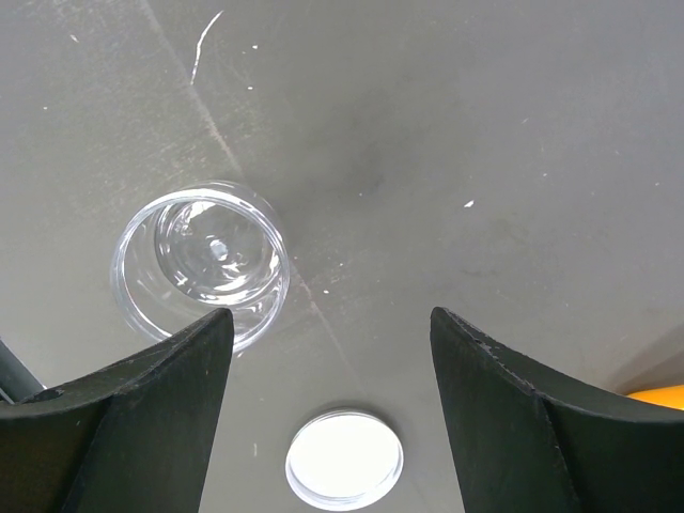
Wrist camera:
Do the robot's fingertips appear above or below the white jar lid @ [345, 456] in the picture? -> Above.
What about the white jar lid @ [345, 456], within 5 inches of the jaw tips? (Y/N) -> N.
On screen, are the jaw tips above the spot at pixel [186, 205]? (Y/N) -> N.
